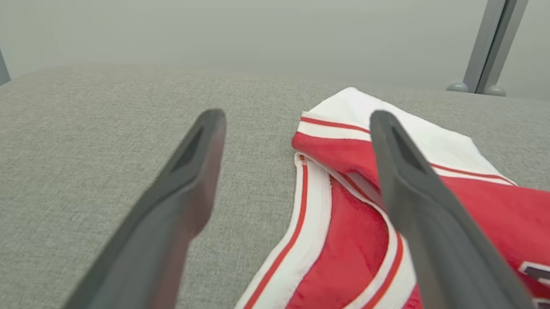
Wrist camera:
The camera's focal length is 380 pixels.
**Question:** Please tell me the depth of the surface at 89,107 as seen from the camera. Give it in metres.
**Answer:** I'd say 0.356 metres.

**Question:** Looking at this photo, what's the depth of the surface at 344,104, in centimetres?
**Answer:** About 28.2 centimetres from the camera.

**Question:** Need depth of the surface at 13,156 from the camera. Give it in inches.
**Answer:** 11.7 inches, roughly.

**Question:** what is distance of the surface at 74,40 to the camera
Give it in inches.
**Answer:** 29.8 inches, roughly.

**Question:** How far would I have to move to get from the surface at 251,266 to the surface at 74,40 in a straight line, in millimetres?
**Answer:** Around 724 millimetres.

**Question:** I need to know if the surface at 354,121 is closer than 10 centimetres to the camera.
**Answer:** no

